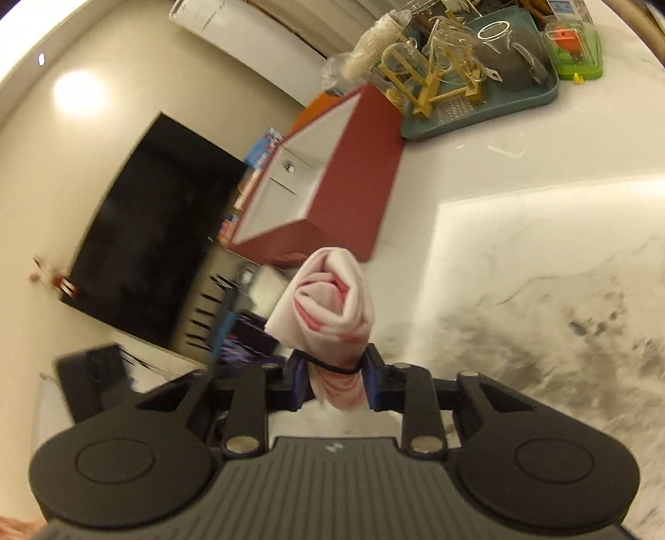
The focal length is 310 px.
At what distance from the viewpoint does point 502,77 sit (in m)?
0.29

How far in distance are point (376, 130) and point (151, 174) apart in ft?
5.52

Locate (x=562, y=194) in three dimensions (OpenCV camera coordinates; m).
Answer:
(0.206, -0.085, 0.214)

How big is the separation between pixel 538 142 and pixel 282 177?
0.48m

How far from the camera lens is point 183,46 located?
159.0cm

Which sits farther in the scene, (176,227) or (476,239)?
(176,227)

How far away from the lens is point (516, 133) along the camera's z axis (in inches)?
10.73

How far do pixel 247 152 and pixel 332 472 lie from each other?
2253 mm

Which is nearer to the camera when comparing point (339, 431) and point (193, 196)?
point (339, 431)

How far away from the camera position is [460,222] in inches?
11.66

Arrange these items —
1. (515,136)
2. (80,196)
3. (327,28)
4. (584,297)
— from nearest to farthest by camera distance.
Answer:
(584,297), (515,136), (80,196), (327,28)

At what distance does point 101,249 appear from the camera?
1.36 m

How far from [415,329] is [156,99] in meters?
2.21

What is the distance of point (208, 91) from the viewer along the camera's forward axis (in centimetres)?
175.6

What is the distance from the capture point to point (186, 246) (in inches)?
66.19

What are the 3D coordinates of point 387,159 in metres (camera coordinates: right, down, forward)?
(0.075, -0.183, 0.404)

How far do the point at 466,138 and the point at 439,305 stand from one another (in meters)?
0.22

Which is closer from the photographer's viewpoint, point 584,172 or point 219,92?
point 584,172

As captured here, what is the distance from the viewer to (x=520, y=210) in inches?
9.64

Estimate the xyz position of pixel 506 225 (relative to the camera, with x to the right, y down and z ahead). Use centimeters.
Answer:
(16.1, -6.0, 25.3)

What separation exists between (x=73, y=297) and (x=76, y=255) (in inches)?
9.23

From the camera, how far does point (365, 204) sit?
37.6cm

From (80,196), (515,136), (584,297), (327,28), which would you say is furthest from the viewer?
(327,28)
